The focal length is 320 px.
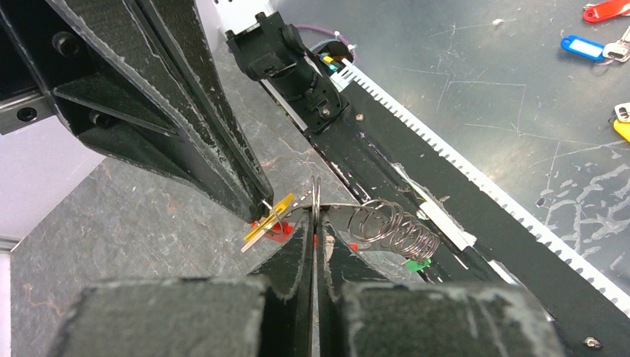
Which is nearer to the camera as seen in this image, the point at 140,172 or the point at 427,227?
the point at 427,227

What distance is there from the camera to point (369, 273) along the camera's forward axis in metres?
0.081

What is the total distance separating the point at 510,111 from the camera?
0.383 metres

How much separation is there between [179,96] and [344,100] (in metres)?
0.410

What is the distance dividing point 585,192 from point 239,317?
15.87 inches

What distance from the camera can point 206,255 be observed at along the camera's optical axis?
500 mm

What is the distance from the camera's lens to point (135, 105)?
10.9 centimetres

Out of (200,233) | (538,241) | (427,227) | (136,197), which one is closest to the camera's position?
(538,241)

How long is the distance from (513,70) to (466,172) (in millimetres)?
147

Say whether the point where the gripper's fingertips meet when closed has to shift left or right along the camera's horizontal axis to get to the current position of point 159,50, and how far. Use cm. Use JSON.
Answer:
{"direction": "left", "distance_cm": 4.6}

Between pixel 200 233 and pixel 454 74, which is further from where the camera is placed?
pixel 200 233

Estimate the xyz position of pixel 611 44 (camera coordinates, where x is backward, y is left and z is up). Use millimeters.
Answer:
(-356, -325, 151)

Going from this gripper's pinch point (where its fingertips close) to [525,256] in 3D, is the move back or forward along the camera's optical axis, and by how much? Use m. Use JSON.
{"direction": "forward", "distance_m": 0.176}

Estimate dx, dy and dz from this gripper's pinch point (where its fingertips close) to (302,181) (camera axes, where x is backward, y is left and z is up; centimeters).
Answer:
(-32.5, 2.4, 1.6)

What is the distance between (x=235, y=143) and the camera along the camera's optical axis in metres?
0.105

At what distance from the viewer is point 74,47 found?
108 mm

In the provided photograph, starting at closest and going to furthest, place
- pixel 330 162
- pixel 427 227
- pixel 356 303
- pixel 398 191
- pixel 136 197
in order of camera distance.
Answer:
pixel 356 303 < pixel 427 227 < pixel 398 191 < pixel 330 162 < pixel 136 197

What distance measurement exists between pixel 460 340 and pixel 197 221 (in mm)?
551

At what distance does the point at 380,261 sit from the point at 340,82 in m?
0.284

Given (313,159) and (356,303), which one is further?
(313,159)

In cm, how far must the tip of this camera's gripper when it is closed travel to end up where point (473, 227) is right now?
27.1

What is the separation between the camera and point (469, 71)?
1.387ft

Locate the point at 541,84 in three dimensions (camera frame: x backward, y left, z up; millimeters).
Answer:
(-379, -263, 113)

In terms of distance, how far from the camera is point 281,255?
0.096m

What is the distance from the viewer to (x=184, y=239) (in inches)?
20.92

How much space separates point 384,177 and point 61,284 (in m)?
0.662

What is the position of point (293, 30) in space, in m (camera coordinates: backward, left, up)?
(-0.418, 0.035, 0.194)
